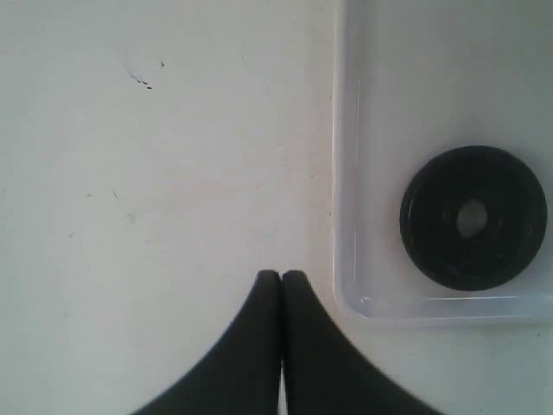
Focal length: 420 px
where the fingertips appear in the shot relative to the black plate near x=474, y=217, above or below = below
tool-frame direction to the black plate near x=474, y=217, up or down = down
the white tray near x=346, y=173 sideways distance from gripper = 4.5 centimeters to the right
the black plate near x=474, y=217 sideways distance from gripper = 12.3 centimeters to the right
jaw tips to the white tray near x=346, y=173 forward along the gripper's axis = 15.8 centimeters
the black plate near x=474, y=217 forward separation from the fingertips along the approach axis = 14.4 centimeters
